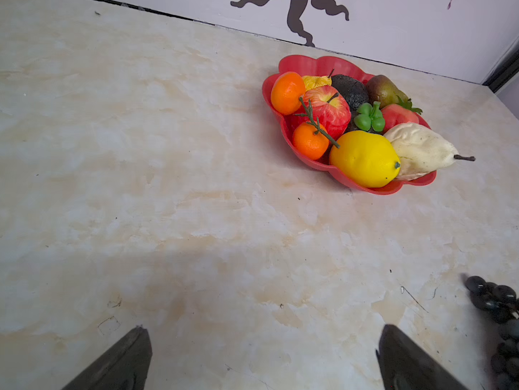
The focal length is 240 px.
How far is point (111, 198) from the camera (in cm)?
23.7
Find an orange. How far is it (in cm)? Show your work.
Position in the image: (290, 87)
Opposite edges: (272, 88), (299, 96)
Size in the image = √((299 - 272)² + (96 - 88)²) = 28 px
Physical size ≈ 3.2 cm
Depth = focal length · physical size / size in the image = 240 · 3.2 / 28 = 27.4 cm
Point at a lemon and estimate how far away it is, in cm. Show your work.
Position in the image: (364, 157)
Opposite edges: (340, 137), (394, 177)
Size in the image = √((394 - 340)² + (177 - 137)²) = 67 px
Physical size ≈ 7.2 cm
Depth = focal length · physical size / size in the image = 240 · 7.2 / 67 = 25.8 cm
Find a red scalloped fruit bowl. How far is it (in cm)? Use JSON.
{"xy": [302, 64], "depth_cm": 37.0}
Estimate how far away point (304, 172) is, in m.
0.319
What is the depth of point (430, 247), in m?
0.309
